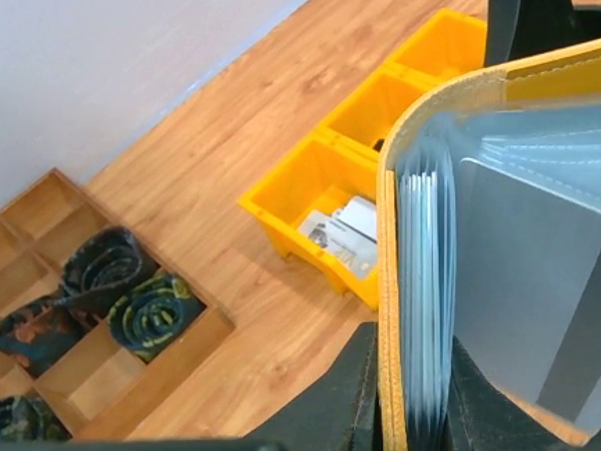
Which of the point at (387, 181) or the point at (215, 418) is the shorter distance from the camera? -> the point at (387, 181)
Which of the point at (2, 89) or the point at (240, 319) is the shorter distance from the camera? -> the point at (240, 319)
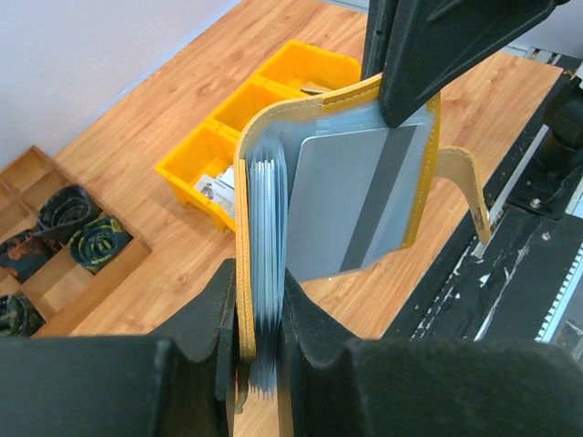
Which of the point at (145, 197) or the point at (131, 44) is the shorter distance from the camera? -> the point at (145, 197)
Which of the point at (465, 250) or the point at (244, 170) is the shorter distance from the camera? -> the point at (244, 170)
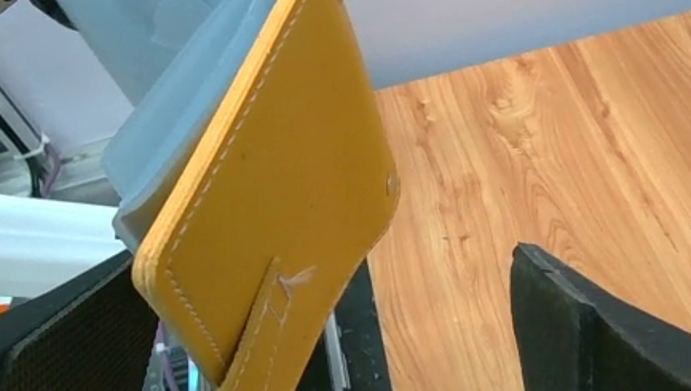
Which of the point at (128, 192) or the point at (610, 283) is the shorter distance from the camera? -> the point at (128, 192)
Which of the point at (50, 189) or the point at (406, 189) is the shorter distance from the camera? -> the point at (406, 189)
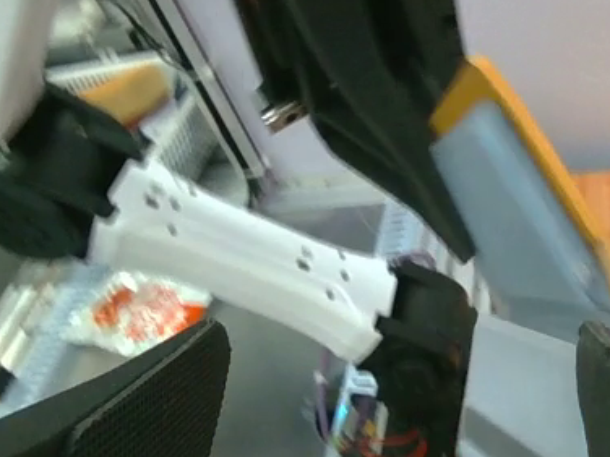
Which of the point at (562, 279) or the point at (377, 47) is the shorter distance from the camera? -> the point at (562, 279)
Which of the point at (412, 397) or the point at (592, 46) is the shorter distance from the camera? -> the point at (412, 397)
